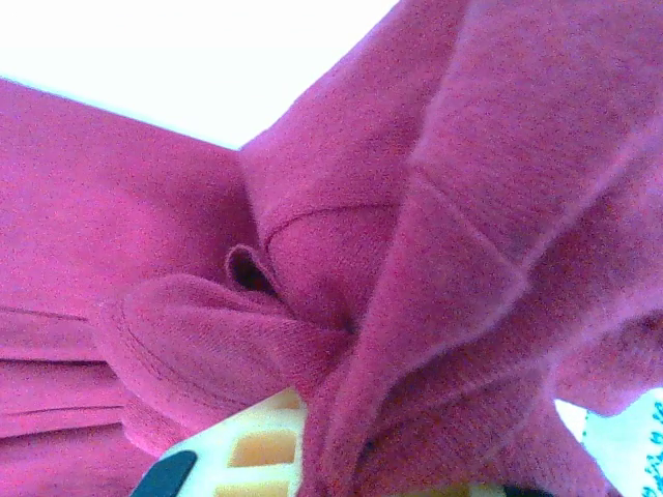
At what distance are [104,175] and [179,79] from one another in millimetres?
68

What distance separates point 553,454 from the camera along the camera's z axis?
6.0 cm

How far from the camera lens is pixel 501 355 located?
0.060 meters

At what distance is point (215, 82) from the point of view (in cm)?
23.6

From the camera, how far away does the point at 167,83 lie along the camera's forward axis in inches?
8.73

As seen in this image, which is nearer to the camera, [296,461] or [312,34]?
[296,461]

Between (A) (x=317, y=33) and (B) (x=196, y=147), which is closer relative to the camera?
(B) (x=196, y=147)

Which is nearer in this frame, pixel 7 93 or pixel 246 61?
pixel 7 93

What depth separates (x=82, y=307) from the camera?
0.194 meters

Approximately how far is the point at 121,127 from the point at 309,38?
134 millimetres

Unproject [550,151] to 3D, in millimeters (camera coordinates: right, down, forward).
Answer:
(33, -15, 61)

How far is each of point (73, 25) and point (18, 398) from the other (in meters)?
0.179

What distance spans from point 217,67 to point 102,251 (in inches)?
4.81

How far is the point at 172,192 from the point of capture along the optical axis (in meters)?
0.214

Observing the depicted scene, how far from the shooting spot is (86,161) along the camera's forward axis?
0.201 meters

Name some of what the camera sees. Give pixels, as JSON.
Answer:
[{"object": "red cloth", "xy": [467, 207]}]

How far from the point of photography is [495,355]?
0.060 m

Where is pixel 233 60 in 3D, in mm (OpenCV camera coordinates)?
(-58, -115, 241)
